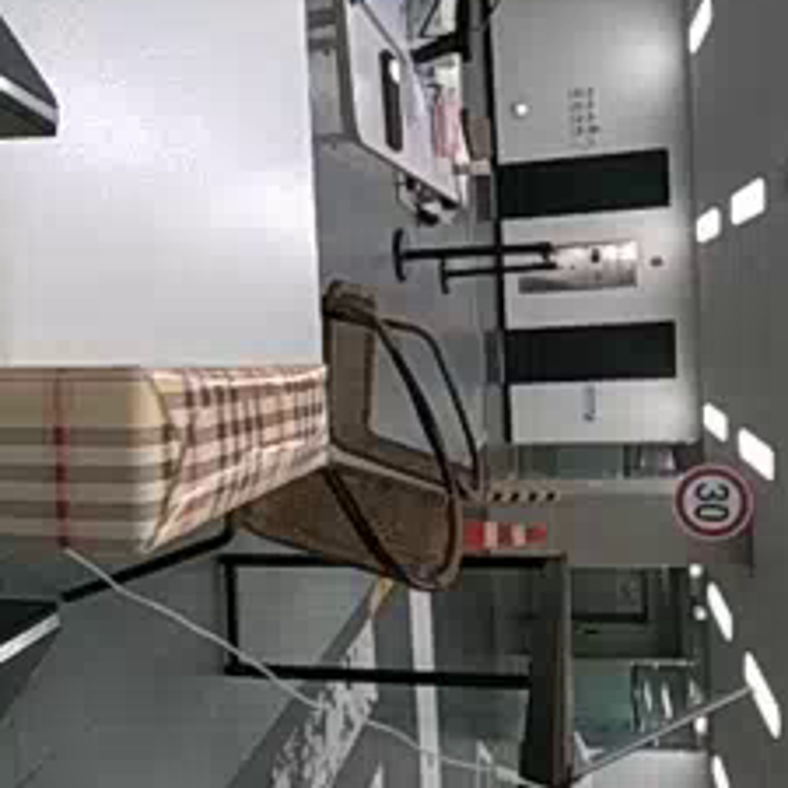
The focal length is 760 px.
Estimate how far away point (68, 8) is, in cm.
28.8
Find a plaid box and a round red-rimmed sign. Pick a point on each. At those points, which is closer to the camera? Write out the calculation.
Plaid box: pixel (61, 457), depth ≈ 12.2 cm
Round red-rimmed sign: pixel (716, 495), depth ≈ 449.3 cm
Depths: 12.2 < 449.3
Closer: plaid box
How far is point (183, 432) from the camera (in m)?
0.13
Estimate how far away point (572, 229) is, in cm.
966.8
